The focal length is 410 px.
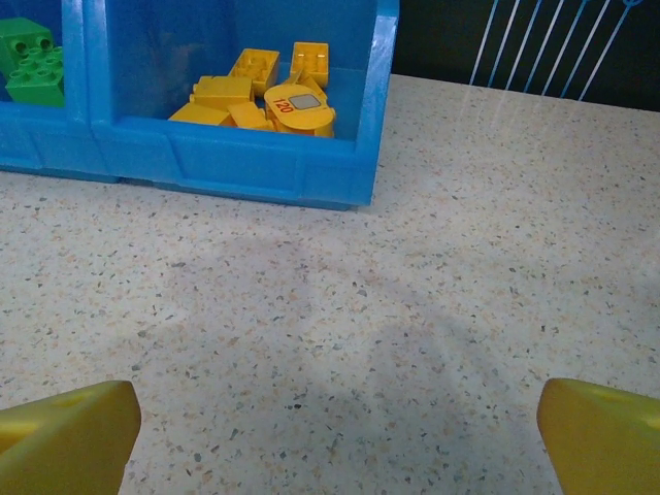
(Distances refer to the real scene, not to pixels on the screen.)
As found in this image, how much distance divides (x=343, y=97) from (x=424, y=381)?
25.7 centimetres

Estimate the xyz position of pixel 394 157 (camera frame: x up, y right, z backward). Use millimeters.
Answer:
(71, 47, -304)

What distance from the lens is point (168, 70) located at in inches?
10.32

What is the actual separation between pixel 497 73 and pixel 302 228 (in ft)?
0.970

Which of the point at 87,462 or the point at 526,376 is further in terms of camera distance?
the point at 526,376

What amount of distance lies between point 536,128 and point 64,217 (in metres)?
0.365

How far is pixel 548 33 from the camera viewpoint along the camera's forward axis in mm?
373

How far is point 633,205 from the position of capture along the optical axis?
11.09 inches

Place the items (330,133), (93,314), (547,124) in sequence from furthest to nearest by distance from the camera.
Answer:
(547,124) > (330,133) > (93,314)

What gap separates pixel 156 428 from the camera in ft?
0.534

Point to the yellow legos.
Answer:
(258, 93)

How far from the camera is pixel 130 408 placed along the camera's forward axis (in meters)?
0.091

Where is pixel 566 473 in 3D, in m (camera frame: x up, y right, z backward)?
(-0.047, 0.050, -0.084)

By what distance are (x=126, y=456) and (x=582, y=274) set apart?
0.243 m

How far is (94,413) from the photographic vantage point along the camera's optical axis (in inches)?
3.07

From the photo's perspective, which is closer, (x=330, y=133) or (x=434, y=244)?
(x=434, y=244)

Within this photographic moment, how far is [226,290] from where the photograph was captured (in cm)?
21.2

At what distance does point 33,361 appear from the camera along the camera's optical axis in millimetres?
179
